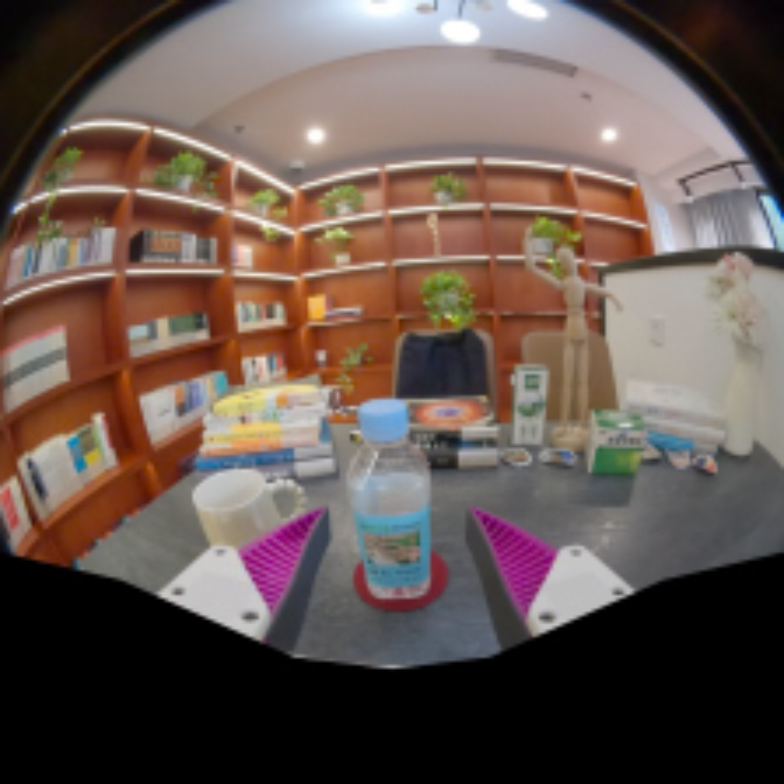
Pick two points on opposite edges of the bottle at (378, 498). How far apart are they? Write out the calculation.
Real span ≈ 5.0 cm
Edge pixels: (351, 498), (428, 498)
Span in the image = 428 − 351 = 77 px
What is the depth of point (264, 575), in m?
0.082
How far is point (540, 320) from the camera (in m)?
2.238
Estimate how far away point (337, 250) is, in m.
2.326
